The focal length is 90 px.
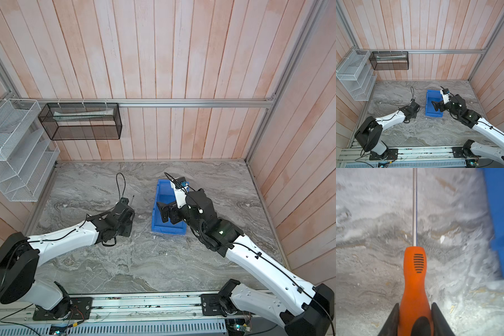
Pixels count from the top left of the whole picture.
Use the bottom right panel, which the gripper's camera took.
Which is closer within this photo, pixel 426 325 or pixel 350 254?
pixel 426 325

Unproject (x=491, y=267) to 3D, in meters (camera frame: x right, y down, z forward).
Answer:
(0.106, 0.022, 0.144)

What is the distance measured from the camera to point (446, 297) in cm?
14.2

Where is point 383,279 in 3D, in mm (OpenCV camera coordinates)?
(-58, 41, 147)

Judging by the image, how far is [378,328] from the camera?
139 mm

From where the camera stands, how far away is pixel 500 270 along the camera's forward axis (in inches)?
5.64

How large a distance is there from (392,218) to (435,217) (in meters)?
0.070

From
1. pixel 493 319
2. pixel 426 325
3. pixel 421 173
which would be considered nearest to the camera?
pixel 426 325

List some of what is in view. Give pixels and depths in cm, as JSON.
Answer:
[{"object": "screwdriver", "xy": [414, 278], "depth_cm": 8.2}]

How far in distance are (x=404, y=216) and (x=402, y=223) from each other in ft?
0.039

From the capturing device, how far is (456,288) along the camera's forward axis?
14.3 cm

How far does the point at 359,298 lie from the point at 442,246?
0.499ft

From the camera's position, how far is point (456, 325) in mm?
137

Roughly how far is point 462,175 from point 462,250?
0.382 ft

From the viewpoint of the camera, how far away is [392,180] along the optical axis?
0.533ft

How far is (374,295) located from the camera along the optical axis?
0.144 meters

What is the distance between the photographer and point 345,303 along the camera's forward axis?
0.472 feet
